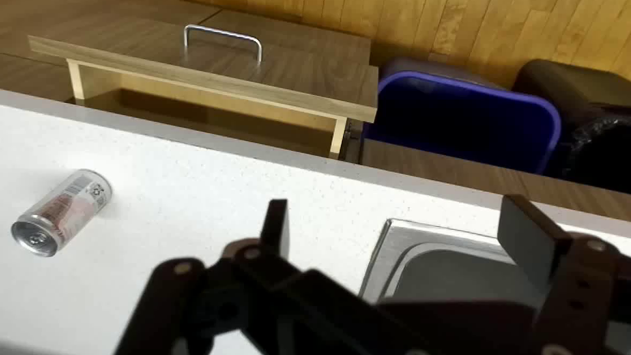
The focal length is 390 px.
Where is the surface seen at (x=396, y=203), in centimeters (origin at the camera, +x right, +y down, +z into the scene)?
(10.0, 3.2, 48.2)

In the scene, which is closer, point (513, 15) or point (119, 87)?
point (119, 87)

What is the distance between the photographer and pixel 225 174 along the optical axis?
1.619 feet

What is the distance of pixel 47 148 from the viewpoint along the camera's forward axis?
0.516m

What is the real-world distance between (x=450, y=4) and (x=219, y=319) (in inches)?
45.72

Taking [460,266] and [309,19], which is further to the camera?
[309,19]

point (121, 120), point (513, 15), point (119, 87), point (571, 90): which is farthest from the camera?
point (513, 15)

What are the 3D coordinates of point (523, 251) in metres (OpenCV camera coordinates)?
(0.075, 0.027, 0.142)

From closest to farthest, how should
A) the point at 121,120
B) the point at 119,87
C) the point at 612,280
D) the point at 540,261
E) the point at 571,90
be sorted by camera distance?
the point at 612,280, the point at 540,261, the point at 121,120, the point at 119,87, the point at 571,90

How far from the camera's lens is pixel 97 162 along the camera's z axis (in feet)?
1.691

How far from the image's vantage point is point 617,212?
0.540 m

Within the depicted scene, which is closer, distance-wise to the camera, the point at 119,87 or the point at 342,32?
the point at 119,87

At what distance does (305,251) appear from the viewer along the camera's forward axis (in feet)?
1.784

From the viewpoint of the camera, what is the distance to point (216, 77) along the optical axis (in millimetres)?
495

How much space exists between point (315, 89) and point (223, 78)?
115 mm

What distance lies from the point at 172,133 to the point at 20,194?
273mm

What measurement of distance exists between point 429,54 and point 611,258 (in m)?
1.145

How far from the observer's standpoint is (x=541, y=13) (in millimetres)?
1053

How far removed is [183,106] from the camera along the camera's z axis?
607 mm

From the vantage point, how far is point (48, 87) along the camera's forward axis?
1.831 ft

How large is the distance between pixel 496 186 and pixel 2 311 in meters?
0.877

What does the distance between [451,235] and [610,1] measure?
0.954m

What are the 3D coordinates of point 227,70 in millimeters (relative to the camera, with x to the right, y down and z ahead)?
(-114, -138, 508)
